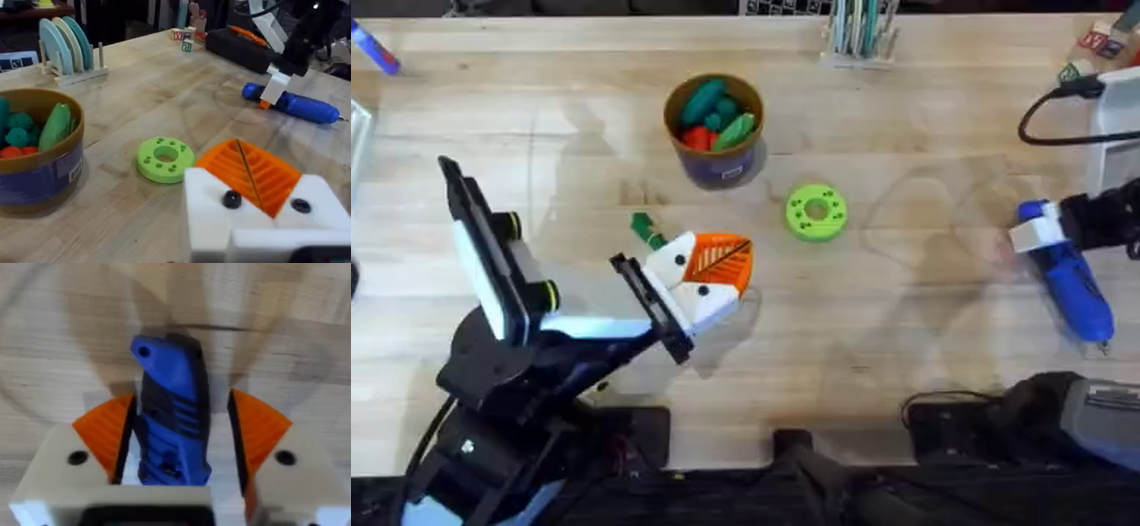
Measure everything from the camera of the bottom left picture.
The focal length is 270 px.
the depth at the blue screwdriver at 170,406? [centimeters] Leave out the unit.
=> 18.6
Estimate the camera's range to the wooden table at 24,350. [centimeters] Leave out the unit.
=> 18.3
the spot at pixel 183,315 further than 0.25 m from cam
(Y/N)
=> N
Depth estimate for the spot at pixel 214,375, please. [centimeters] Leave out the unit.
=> 20.8
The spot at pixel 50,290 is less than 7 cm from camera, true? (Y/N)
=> N
